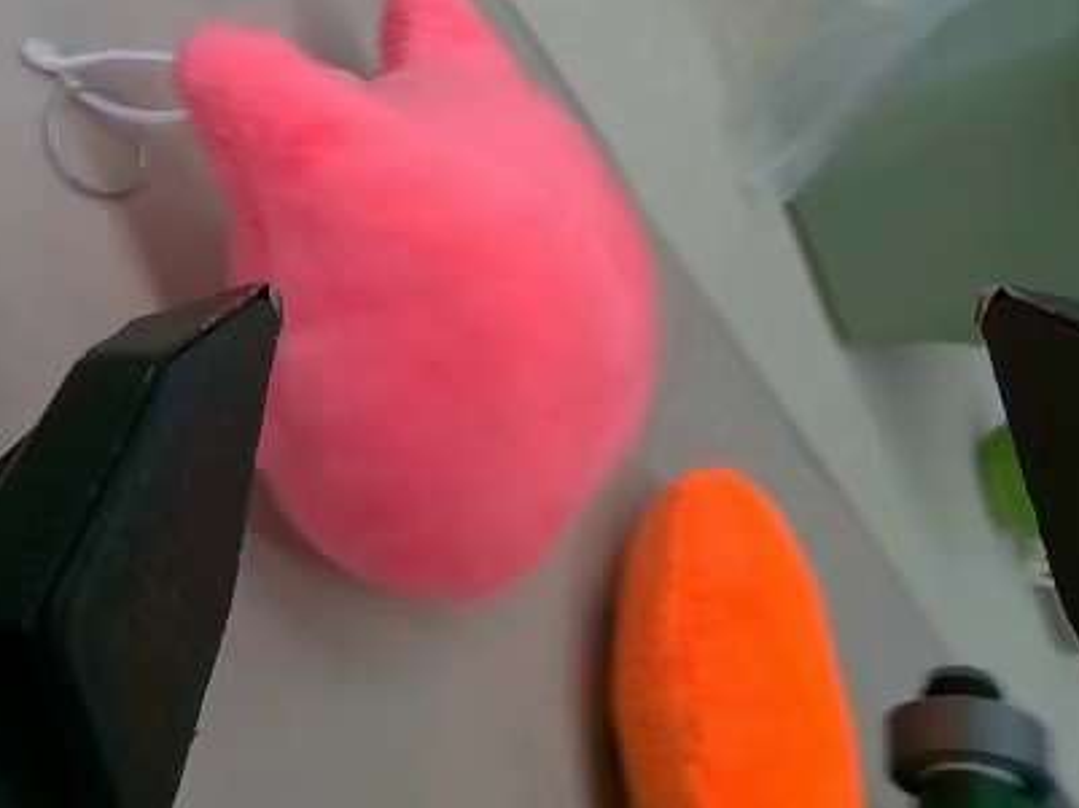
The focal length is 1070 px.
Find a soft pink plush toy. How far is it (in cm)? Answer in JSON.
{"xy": [445, 297], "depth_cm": 14.6}
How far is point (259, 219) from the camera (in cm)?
14.1
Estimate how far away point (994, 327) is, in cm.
10.1
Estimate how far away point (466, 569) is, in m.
0.16
